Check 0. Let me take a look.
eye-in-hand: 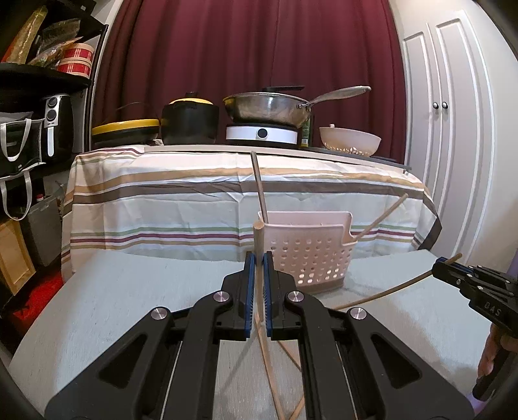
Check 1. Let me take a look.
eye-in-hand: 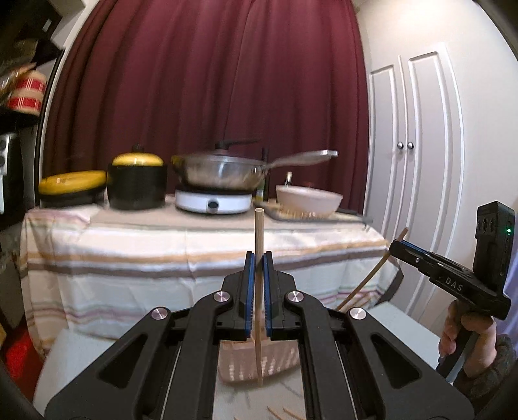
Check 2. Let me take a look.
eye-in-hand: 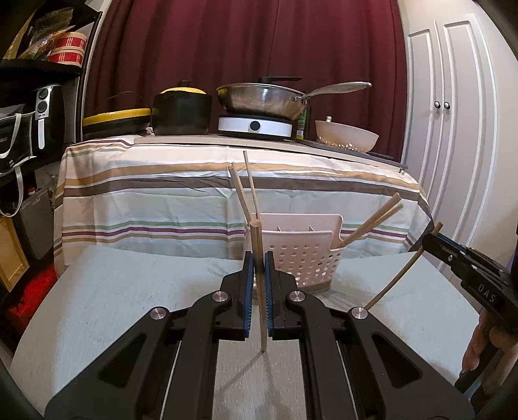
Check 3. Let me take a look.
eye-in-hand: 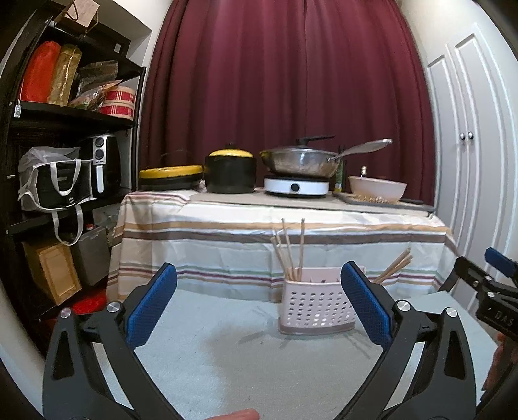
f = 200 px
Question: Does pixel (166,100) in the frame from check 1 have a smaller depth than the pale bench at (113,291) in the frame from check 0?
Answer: No.

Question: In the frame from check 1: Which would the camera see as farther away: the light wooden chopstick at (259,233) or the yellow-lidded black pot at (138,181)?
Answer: The yellow-lidded black pot.

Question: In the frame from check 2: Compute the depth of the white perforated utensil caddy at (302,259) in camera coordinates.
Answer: 316 mm.

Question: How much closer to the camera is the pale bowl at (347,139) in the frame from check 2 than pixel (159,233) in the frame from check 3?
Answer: 83 mm.

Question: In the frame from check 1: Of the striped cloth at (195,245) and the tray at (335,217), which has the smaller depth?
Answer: The striped cloth.

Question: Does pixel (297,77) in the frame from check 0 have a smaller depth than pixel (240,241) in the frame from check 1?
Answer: No.

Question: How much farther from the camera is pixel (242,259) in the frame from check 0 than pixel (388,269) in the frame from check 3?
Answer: 233 mm.

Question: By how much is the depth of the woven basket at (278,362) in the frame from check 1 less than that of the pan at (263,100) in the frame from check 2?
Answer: 221 mm.

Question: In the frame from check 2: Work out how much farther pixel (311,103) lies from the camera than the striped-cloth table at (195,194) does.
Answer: 419 mm.

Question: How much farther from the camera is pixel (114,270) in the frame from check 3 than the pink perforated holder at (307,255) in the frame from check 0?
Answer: 301 mm.

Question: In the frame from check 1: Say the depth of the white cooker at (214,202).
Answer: 520 mm.

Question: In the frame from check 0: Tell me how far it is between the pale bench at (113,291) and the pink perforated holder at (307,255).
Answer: 370 mm.

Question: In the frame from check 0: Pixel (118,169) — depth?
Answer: 457 mm.

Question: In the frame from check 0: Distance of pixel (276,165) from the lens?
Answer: 502 mm.

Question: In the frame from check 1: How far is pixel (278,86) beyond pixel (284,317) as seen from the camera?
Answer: 821 mm.

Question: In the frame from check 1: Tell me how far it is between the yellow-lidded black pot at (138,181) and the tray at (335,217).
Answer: 652 mm.

